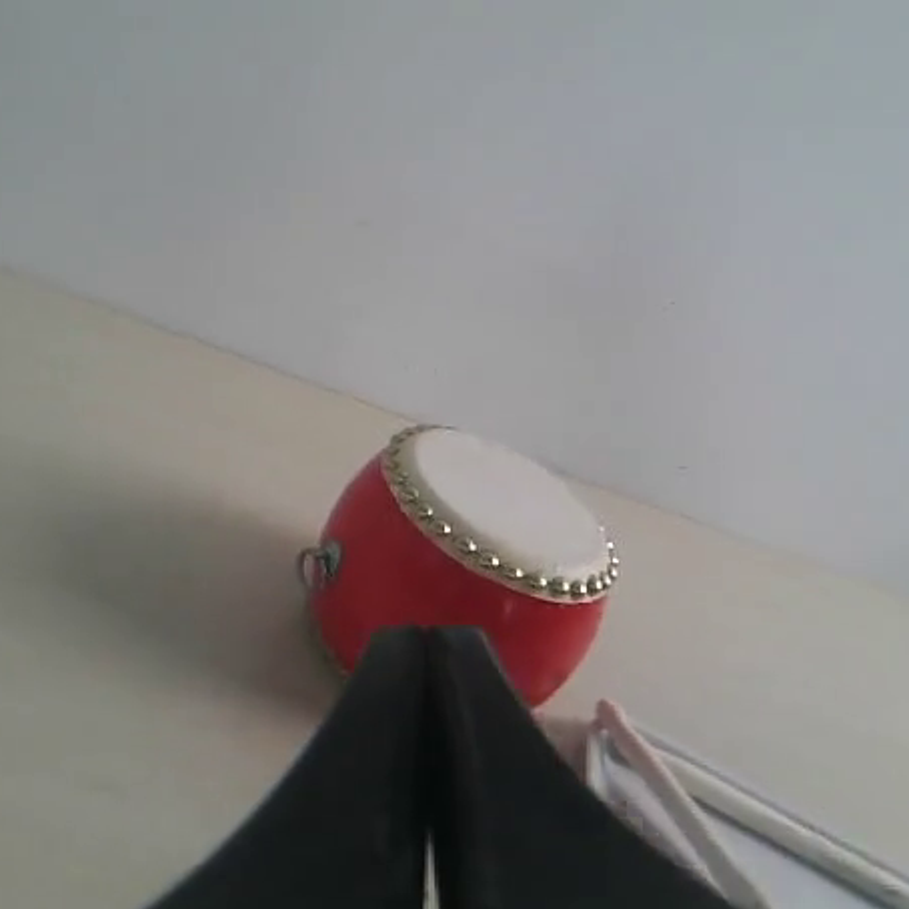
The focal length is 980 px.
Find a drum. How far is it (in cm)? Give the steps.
Pixel: (451, 529)
Edge pixels: (327, 522), (599, 622)
Apparent size = √((599 − 327)² + (622 − 522)²) = 290 px
Real size ≈ 13.3 cm
Distance = focal length × real size / apparent size = 980 × 13.3 / 290 = 44.9 cm
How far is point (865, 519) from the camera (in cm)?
86.1
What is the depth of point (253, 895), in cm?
6.6
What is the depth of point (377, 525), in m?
0.43
